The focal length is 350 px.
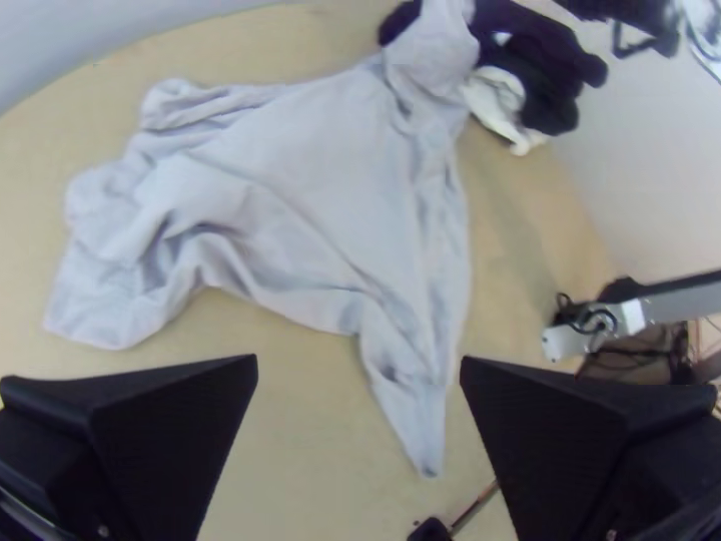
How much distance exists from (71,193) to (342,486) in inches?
16.46

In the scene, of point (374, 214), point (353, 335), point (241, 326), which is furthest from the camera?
point (374, 214)

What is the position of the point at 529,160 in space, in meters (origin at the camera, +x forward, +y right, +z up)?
(0.535, 0.296, 0.194)

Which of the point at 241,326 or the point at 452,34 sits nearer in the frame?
the point at 241,326

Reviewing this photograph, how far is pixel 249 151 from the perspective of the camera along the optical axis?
0.35 m

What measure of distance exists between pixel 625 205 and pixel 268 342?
0.80m

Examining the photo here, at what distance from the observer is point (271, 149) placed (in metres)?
0.36

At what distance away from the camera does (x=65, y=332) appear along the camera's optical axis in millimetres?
236

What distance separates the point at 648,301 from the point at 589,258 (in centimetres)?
24.6

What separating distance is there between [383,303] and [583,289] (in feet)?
1.30

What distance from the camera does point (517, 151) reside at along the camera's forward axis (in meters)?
0.49

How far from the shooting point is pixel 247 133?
1.162ft

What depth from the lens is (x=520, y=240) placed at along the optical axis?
473 millimetres

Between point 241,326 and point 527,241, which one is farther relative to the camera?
point 527,241

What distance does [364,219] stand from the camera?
38.1 cm

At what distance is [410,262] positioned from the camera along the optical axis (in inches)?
15.38

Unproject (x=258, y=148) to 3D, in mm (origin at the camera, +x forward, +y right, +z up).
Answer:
(355, -112, 135)

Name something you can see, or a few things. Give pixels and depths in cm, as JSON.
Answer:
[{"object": "shirt", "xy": [302, 190], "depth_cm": 36.3}]
